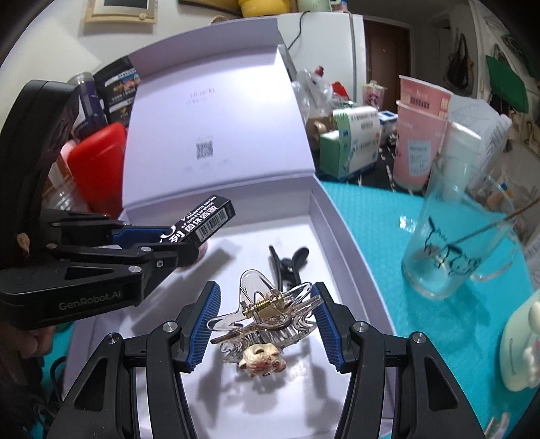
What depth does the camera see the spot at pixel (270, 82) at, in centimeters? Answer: 21.2 cm.
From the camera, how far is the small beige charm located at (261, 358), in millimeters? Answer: 80 mm.
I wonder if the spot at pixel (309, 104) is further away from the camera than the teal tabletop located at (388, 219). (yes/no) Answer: Yes.
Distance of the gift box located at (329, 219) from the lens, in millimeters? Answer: 178 mm.
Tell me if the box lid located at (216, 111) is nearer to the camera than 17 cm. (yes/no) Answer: No.
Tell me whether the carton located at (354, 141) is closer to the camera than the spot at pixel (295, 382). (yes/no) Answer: No.
